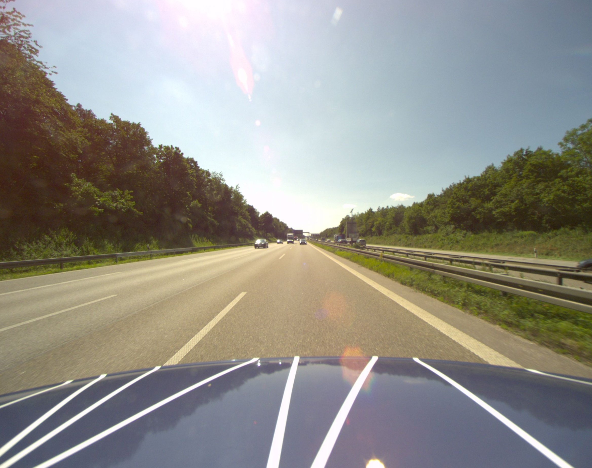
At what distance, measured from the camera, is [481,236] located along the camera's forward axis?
3692 cm

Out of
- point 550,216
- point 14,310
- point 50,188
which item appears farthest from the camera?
point 550,216

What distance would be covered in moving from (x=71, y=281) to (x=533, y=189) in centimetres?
4828

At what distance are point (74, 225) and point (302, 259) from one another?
21190mm

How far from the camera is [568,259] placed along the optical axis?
21.8 m

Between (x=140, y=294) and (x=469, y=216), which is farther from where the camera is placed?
(x=469, y=216)

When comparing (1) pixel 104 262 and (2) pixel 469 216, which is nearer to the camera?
(1) pixel 104 262

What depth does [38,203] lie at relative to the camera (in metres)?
18.7

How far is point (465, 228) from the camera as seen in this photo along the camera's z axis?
142 feet

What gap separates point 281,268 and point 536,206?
37.8m

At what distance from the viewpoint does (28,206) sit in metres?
18.3

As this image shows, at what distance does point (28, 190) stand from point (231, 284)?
22200 mm

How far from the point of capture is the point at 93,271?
45.4 ft

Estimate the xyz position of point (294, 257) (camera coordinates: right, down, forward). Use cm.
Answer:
(-19, 209, 2031)

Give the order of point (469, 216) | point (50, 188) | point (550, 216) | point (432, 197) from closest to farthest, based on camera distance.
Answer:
point (50, 188) → point (550, 216) → point (469, 216) → point (432, 197)

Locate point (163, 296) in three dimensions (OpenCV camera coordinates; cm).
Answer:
(-408, 192, 704)

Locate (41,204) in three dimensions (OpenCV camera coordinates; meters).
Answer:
(-20.53, -2.29, 18.79)

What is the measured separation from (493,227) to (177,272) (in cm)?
4499

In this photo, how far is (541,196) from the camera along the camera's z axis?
99.3ft

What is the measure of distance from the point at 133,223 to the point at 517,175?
2126 inches

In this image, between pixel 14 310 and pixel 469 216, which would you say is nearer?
pixel 14 310

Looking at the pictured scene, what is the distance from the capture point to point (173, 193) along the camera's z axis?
41.6 meters

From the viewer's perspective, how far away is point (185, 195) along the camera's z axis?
41.1 meters
